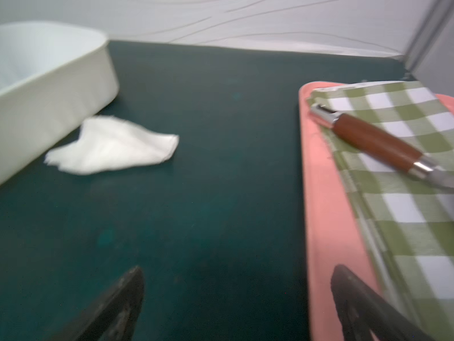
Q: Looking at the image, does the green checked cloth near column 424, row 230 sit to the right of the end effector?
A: yes
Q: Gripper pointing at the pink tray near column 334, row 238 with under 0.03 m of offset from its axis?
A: no
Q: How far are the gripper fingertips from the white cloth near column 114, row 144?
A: 0.168 m
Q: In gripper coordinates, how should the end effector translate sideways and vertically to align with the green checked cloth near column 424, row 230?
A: 0.154 m right, 0.025 m down
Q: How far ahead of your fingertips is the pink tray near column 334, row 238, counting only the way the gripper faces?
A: 0.051 m
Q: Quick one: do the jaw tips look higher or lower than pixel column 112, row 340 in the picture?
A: higher
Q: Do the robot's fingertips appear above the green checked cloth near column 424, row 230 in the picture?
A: no
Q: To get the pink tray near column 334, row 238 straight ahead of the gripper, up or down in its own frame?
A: down
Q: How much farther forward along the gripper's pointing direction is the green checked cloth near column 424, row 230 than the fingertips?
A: 0.058 m
